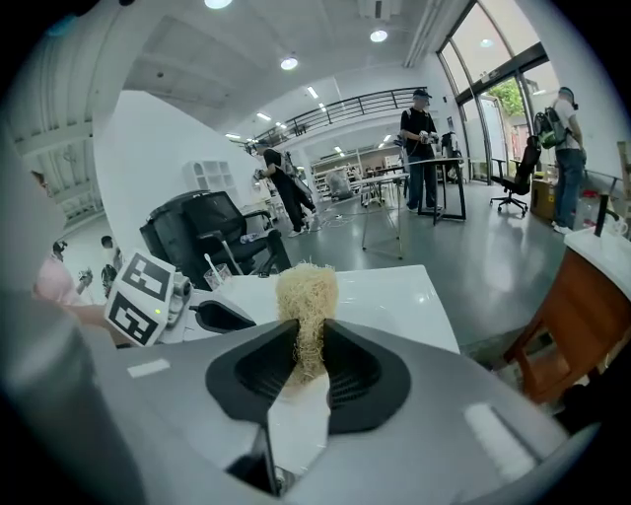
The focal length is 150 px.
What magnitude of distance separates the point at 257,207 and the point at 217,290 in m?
3.503

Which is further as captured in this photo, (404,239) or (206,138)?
(206,138)

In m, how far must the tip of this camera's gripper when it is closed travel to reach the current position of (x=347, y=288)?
0.291

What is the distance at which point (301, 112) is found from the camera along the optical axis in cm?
493.9

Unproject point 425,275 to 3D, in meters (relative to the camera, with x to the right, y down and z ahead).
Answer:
(0.286, 0.071, 0.315)

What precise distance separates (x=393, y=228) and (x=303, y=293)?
2.033 meters

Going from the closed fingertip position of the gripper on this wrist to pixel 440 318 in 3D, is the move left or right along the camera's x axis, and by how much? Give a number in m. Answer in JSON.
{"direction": "right", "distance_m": 0.249}

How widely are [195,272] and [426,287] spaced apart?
1638 millimetres

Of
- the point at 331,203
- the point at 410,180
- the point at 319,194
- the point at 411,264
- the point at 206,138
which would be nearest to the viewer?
the point at 411,264

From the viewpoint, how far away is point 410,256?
1173 mm

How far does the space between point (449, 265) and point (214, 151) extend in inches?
171.49

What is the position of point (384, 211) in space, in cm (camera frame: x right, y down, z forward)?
(134.5, -65.5, 253.5)

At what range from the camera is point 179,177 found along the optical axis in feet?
6.601

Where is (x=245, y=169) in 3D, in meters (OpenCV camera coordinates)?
(-1.777, -2.123, 3.604)

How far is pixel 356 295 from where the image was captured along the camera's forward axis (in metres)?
0.345

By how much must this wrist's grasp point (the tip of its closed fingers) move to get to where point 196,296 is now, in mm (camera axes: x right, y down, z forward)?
(-158, 18, 74)

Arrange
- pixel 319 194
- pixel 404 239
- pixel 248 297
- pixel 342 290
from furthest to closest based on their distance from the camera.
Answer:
1. pixel 319 194
2. pixel 404 239
3. pixel 248 297
4. pixel 342 290

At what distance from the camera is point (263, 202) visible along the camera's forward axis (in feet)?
12.467

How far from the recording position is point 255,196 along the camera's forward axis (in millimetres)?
3896

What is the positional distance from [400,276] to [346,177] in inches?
205.53

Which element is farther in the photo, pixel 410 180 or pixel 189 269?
pixel 410 180

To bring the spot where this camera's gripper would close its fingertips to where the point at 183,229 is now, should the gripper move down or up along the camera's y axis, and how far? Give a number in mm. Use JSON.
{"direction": "up", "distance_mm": 212}

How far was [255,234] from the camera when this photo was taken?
133.5cm

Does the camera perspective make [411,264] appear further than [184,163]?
No

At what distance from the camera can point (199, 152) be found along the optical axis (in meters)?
2.342

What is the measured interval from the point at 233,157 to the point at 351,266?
3.885 meters

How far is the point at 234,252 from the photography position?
3.652 feet
